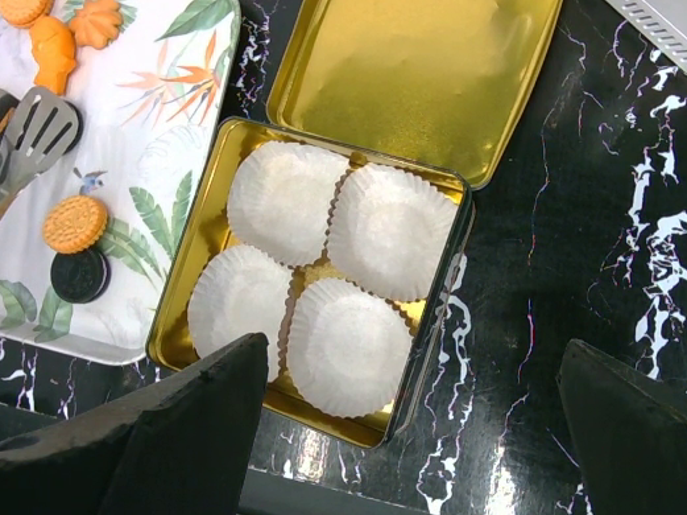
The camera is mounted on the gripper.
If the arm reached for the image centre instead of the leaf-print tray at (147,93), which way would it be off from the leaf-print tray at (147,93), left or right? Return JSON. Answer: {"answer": "right"}
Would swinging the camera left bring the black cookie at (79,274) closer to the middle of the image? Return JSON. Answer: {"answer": "yes"}
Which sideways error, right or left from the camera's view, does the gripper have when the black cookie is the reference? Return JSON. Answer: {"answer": "right"}
